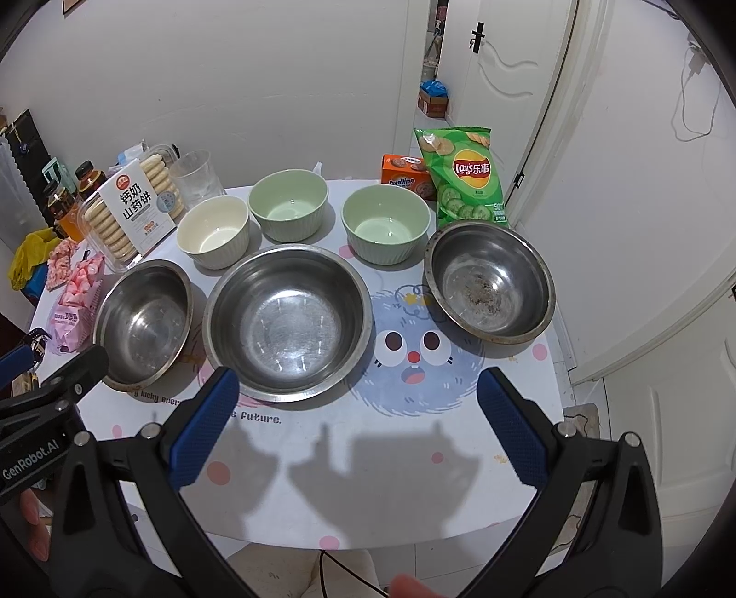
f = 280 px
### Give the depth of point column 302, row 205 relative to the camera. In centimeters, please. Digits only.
44.4

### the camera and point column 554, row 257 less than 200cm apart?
yes

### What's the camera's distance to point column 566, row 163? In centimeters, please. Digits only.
89.1

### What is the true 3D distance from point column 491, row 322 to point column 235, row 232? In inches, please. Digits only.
15.8

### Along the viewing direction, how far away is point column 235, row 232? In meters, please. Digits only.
0.415

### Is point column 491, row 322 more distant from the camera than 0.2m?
yes

